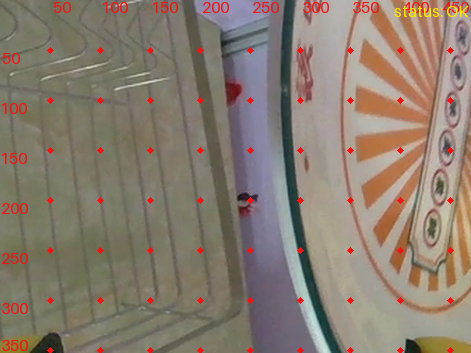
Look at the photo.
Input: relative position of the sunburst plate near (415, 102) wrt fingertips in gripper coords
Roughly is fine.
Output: 5 centimetres to the right / 1 centimetre up / 8 centimetres forward
